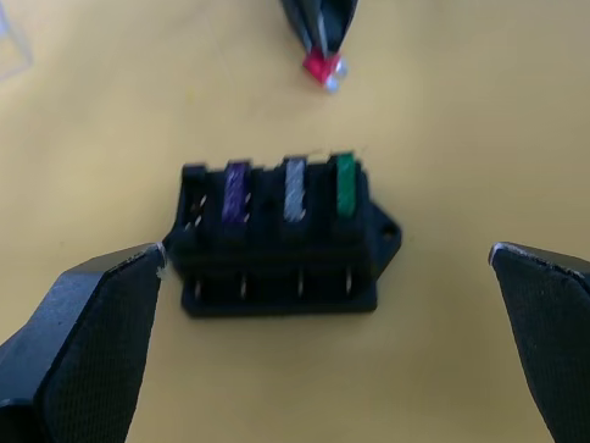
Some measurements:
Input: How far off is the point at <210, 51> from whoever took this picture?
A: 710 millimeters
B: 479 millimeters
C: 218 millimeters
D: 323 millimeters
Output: C
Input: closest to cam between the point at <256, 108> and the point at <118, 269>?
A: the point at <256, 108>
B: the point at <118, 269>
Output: B
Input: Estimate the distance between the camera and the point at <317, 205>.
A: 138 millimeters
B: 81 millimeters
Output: A
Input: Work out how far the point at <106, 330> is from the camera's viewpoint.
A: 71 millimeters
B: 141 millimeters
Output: A
